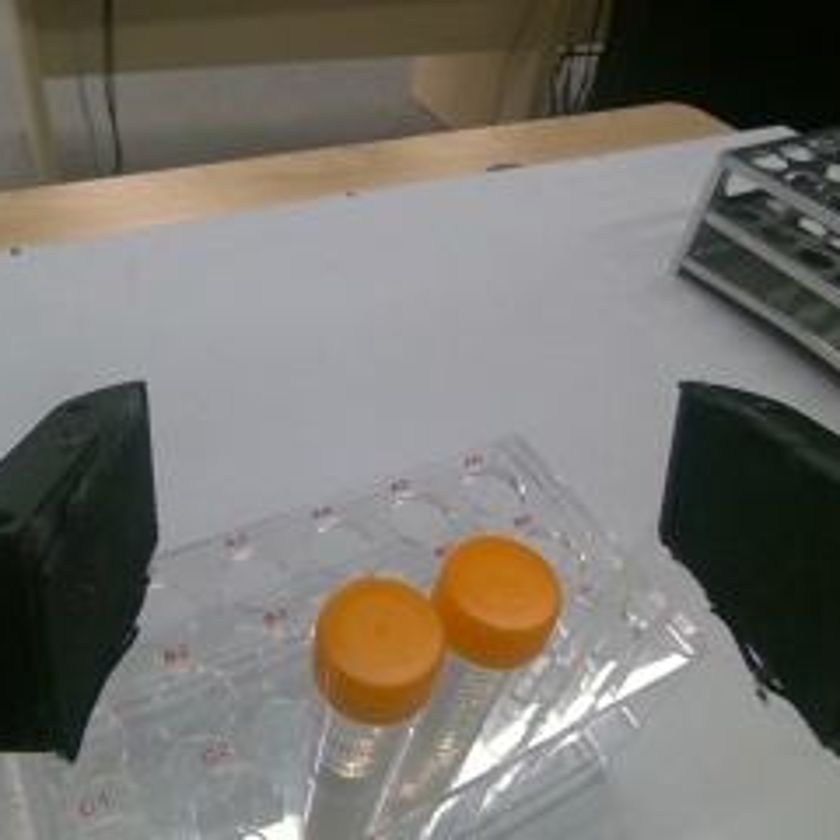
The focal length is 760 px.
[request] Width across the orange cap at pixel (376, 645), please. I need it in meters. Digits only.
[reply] 0.020
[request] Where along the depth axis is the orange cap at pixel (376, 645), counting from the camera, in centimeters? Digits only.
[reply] 11.8
